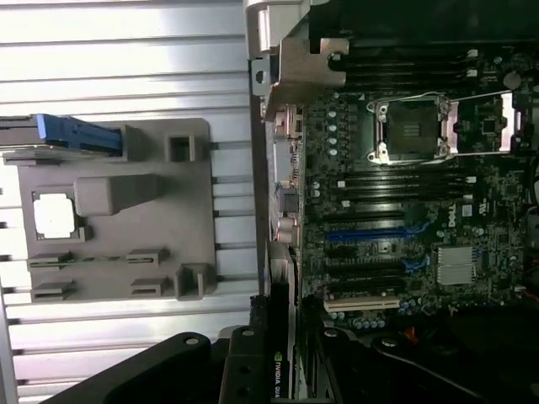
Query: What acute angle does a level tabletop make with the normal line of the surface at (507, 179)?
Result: 88°.
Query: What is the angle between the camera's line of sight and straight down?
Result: 6°.
